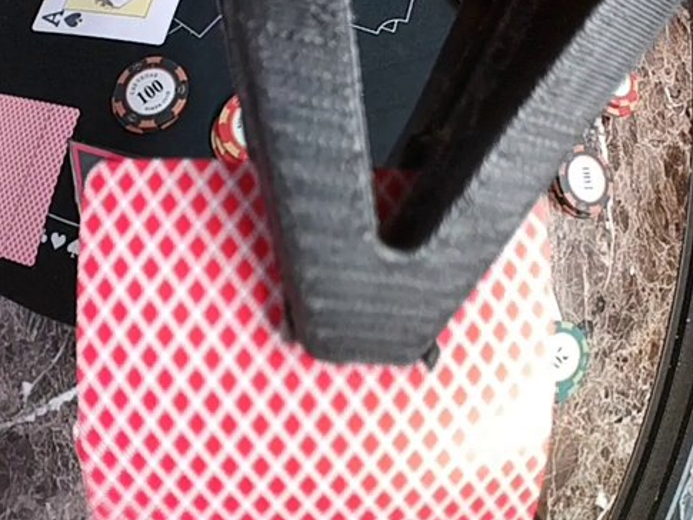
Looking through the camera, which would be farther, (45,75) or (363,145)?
(45,75)

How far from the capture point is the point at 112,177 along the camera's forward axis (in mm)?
55

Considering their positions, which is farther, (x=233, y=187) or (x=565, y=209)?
(x=565, y=209)

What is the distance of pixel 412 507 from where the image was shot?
5.7cm

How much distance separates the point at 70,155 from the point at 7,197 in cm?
4.6

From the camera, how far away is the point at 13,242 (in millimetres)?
217

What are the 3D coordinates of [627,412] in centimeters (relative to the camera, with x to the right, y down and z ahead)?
(17.7, 9.5, 26.3)

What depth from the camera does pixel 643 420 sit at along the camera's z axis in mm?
265

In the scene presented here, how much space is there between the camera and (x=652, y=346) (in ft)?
0.876

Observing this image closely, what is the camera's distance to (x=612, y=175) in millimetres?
268

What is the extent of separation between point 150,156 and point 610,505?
0.344 m

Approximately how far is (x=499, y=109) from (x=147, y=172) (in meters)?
0.043

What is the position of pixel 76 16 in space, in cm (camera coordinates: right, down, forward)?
(-15.4, -14.1, 22.8)

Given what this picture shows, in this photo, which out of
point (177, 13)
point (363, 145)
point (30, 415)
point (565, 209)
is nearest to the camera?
point (363, 145)

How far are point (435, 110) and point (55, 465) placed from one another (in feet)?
0.857

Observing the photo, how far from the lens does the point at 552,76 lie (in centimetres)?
4.8

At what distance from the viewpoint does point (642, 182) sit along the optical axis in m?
0.272

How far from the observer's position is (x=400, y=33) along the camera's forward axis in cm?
25.3

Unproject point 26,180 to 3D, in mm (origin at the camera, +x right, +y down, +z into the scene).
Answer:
(-170, -42, 220)

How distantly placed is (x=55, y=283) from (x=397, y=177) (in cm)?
22.2

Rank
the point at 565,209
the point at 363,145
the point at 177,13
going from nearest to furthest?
the point at 363,145
the point at 177,13
the point at 565,209

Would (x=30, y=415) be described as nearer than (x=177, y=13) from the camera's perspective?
Yes

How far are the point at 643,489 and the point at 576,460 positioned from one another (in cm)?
6.9
